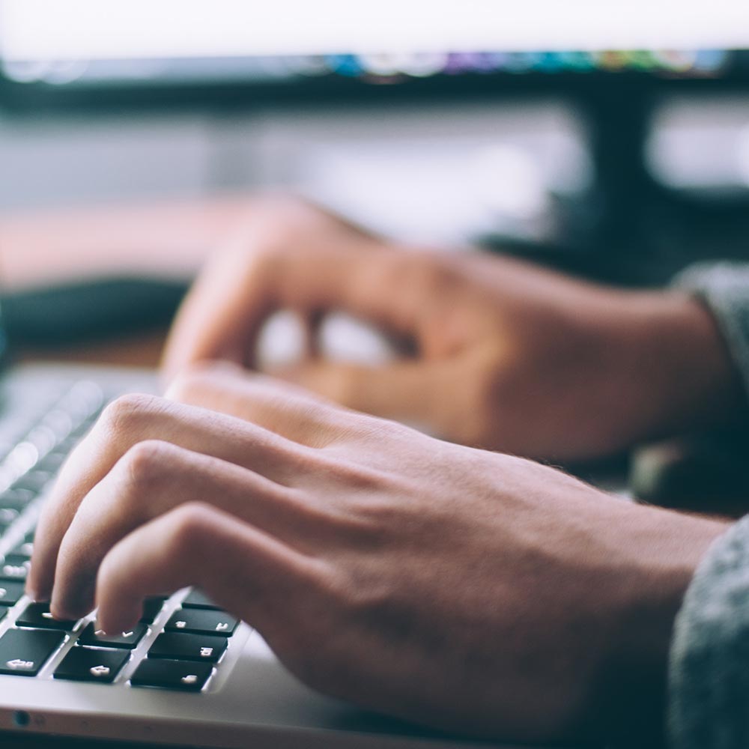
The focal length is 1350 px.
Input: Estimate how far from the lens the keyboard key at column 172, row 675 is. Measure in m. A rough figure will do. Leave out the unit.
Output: 0.26
